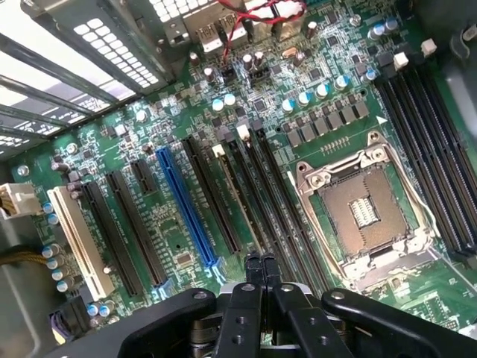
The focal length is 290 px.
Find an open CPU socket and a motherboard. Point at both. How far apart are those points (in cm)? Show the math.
Open CPU socket: pixel (364, 211), depth: about 21.0 cm
Motherboard: pixel (168, 238), depth: about 21.8 cm
Gap in the image plane: about 14.4 cm
Depth gap = 21.8 - 21.0 = 0.8 cm
Distance = sqrt(gap in the image plane^2 + depth gap^2) = sqrt(14.4^2 + 0.8^2) = 14.4 cm
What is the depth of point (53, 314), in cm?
19.7
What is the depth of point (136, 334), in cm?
8.0
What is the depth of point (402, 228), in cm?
20.8
